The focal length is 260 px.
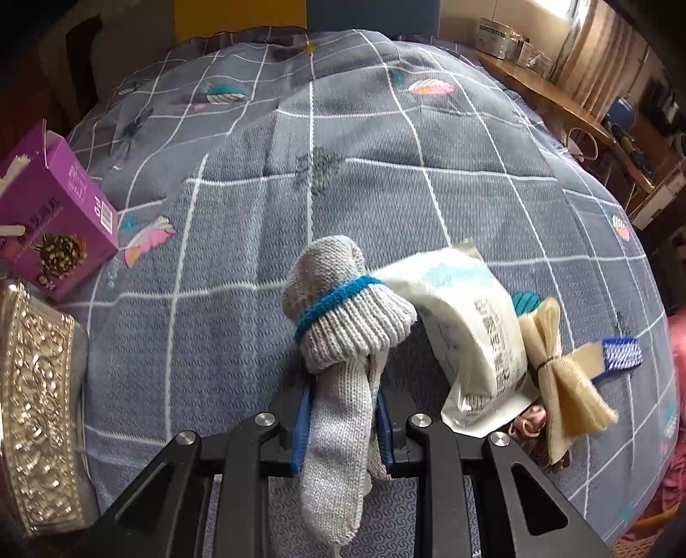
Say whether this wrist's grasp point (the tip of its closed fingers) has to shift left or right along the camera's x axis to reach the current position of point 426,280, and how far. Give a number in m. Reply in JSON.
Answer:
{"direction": "right", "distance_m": 0.044}

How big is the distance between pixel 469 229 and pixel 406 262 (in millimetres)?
88

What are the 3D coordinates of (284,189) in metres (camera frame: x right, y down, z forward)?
(-0.046, -0.091, 0.199)

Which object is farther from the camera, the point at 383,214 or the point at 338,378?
the point at 383,214

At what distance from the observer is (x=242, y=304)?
16.1 cm

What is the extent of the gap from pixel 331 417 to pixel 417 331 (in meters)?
0.09

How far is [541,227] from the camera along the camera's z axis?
0.650 ft

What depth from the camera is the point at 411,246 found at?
184 millimetres

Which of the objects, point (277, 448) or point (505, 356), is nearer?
point (277, 448)

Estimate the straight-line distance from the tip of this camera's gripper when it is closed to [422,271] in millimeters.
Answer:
69

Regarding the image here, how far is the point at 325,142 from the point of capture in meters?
0.22

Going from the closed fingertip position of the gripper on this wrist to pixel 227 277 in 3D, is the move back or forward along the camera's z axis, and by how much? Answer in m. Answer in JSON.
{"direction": "forward", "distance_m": 0.039}

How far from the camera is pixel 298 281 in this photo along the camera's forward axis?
109 millimetres

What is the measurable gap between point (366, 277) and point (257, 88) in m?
0.43

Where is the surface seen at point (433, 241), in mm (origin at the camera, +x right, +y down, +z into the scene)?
(70, -44, 186)

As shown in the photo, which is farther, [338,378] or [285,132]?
[285,132]

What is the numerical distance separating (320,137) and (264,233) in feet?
0.42

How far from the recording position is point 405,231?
0.620ft

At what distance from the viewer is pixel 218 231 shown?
0.604 feet

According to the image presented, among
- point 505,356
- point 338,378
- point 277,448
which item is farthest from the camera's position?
point 505,356

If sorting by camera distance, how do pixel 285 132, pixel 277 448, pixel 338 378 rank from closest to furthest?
1. pixel 277 448
2. pixel 338 378
3. pixel 285 132

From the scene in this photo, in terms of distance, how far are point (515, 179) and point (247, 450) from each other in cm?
32.0

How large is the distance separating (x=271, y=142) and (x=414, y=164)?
0.14 m

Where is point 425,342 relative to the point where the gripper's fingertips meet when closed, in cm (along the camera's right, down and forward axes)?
(5.2, -1.0, 2.7)

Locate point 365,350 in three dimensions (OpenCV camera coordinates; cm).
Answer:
(0.9, 1.8, 9.3)

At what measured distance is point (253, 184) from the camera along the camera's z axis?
20.2 cm

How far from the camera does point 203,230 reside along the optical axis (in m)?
0.18
